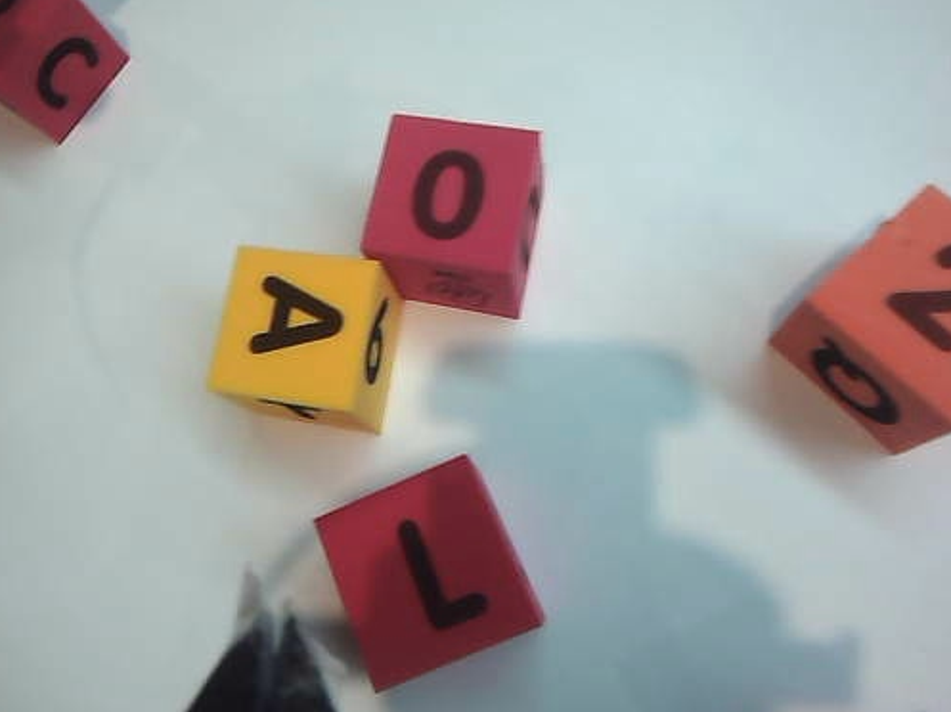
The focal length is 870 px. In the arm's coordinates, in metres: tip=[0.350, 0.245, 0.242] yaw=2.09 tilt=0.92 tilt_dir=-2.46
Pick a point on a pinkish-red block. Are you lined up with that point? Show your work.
Pinkish-red block: at (452, 219)
Where the gripper would land if it went straight down: (448, 630)
Error right in the picture: about 0.005 m
Error up in the picture: about 0.123 m
Picture right, in the arm's axes = (cos(yaw), sin(yaw)) = (cos(2.09), sin(2.09)) = (-0.496, 0.868)
Picture up, in the arm's axes = (-sin(yaw), cos(yaw)) = (-0.868, -0.496)
Move = error right * picture right + error up * picture up = 0.005 * (-0.496, 0.868) + 0.123 * (-0.868, -0.496) = (-0.109, -0.057) m
Target = tip + move = (0.350, 0.245) + (-0.109, -0.057) = (0.241, 0.188) m
Length of the move = sqrt((-0.109)^2 + (-0.057)^2) = 0.123 m
Lined up (within 0.02 m)? 0.123 >= 0.02, so no
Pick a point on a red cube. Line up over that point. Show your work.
Red cube: at (435, 588)
Where the gripper would land if it went straight down: (448, 630)
Error right in the picture: about -0.003 m
Error up in the picture: about 0.011 m
Picture right, in the arm's axes = (cos(yaw), sin(yaw)) = (cos(2.09), sin(2.09)) = (-0.496, 0.868)
Picture up, in the arm's axes = (-sin(yaw), cos(yaw)) = (-0.868, -0.496)
Move = error right * picture right + error up * picture up = -0.003 * (-0.496, 0.868) + 0.011 * (-0.868, -0.496) = (-0.008, -0.008) m
Target = tip + move = (0.350, 0.245) + (-0.008, -0.008) = (0.342, 0.237) m
Length of the move = sqrt((-0.008)^2 + (-0.008)^2) = 0.011 m
Lined up before moving (within 0.02 m)? 0.011 < 0.02, so yes
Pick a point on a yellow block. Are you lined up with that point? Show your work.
Yellow block: at (309, 337)
Where the gripper would land if it went straight down: (448, 630)
Error right in the picture: about -0.043 m
Error up in the picture: about 0.086 m
Picture right, in the arm's axes = (cos(yaw), sin(yaw)) = (cos(2.09), sin(2.09)) = (-0.496, 0.868)
Picture up, in the arm's axes = (-sin(yaw), cos(yaw)) = (-0.868, -0.496)
Move = error right * picture right + error up * picture up = -0.043 * (-0.496, 0.868) + 0.086 * (-0.868, -0.496) = (-0.053, -0.080) m
Target = tip + move = (0.350, 0.245) + (-0.053, -0.080) = (0.297, 0.165) m
Length of the move = sqrt((-0.053)^2 + (-0.080)^2) = 0.096 m
Lined up (within 0.02 m)? 0.096 >= 0.02, so no
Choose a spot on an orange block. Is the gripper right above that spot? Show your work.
Orange block: at (873, 333)
Where the gripper would land if it went straight down: (448, 630)
Error right in the picture: about 0.119 m
Error up in the picture: about 0.079 m
Picture right, in the arm's axes = (cos(yaw), sin(yaw)) = (cos(2.09), sin(2.09)) = (-0.496, 0.868)
Picture up, in the arm's axes = (-sin(yaw), cos(yaw)) = (-0.868, -0.496)
Move = error right * picture right + error up * picture up = 0.119 * (-0.496, 0.868) + 0.079 * (-0.868, -0.496) = (-0.128, 0.064) m
Target = tip + move = (0.350, 0.245) + (-0.128, 0.064) = (0.222, 0.309) m
Length of the move = sqrt((-0.128)^2 + 0.064^2) = 0.143 m
Lined up (within 0.02 m)? 0.143 >= 0.02, so no
